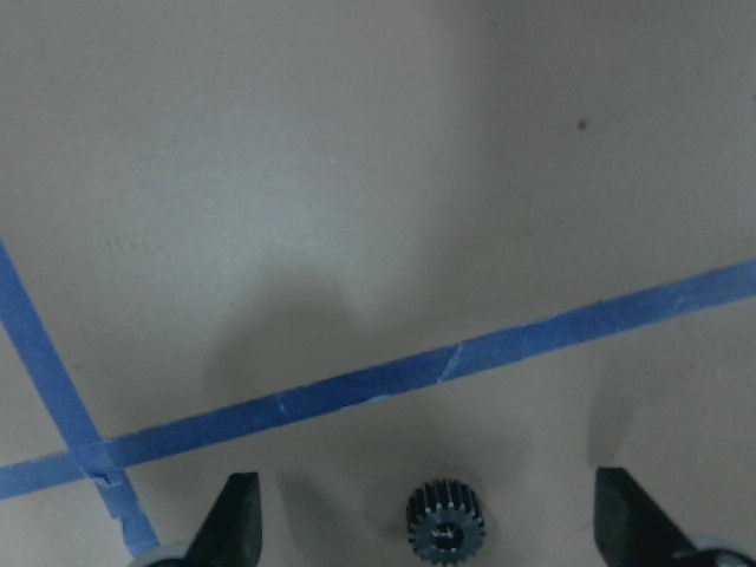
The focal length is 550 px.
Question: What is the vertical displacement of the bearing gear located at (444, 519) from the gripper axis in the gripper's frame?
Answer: 6 millimetres down

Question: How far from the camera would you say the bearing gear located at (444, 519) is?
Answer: roughly 152 millimetres

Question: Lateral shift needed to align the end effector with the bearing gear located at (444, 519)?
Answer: 5 millimetres to the right

